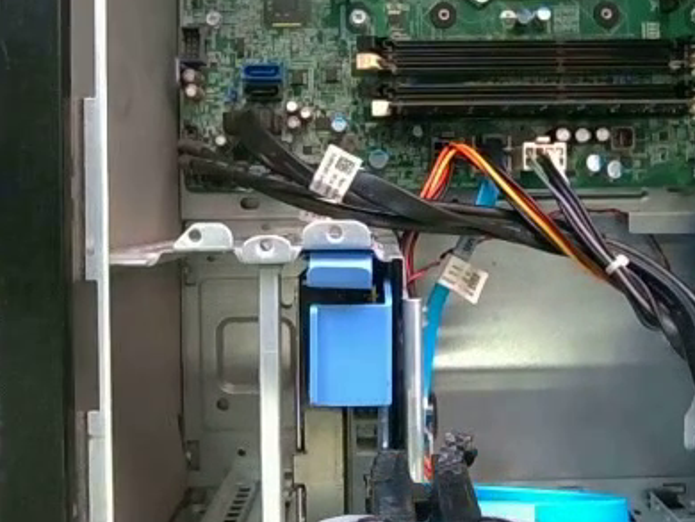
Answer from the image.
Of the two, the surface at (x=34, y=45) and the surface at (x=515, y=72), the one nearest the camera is the surface at (x=34, y=45).
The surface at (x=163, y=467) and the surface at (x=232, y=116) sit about 147 mm from each other.
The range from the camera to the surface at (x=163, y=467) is 299 mm.
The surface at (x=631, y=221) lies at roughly 325 mm from the camera.
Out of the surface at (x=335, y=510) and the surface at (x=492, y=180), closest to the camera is the surface at (x=335, y=510).
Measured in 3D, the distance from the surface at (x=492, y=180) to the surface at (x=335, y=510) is 141 mm.
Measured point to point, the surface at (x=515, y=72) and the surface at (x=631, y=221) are 90 mm apart.
